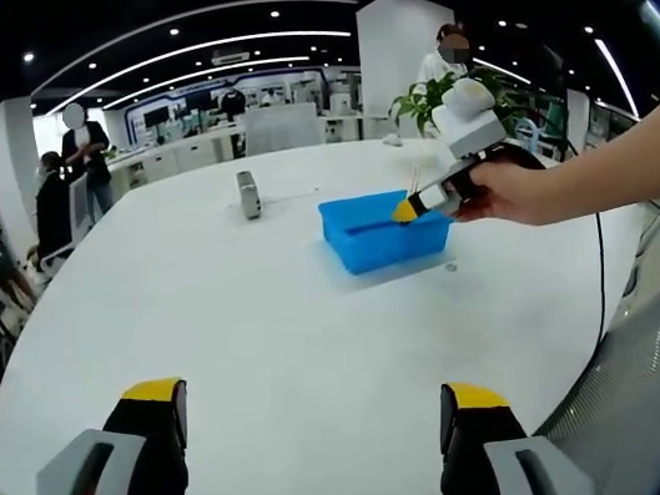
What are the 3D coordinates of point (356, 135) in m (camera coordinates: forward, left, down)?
(3.428, -0.378, -1.563)

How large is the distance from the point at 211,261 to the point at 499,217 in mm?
401

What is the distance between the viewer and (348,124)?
132.65 inches

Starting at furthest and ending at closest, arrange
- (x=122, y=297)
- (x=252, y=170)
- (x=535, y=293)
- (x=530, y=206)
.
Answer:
(x=252, y=170)
(x=122, y=297)
(x=535, y=293)
(x=530, y=206)

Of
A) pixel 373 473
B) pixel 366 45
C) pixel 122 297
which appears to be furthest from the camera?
pixel 366 45

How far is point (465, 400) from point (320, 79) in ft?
18.935

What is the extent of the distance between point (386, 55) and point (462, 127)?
3.119 metres

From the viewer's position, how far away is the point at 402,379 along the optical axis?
0.667 ft

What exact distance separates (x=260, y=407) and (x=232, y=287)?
0.565ft

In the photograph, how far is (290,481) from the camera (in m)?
0.131

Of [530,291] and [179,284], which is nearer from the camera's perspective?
[530,291]

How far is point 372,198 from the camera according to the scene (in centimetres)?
41.5

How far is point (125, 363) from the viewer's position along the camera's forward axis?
209mm

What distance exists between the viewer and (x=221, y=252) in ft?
1.290

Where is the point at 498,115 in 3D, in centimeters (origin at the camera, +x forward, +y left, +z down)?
(53.5, -45.5, -35.5)

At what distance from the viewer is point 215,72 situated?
13.062 ft

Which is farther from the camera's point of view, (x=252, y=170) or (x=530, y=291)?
(x=252, y=170)

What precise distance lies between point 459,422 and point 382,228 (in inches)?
14.56

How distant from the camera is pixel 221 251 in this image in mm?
399

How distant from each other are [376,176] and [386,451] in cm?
62.7

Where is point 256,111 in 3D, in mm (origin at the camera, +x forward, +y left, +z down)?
(1382, 429, -818)

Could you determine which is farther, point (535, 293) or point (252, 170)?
point (252, 170)

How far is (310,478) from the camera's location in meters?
0.134
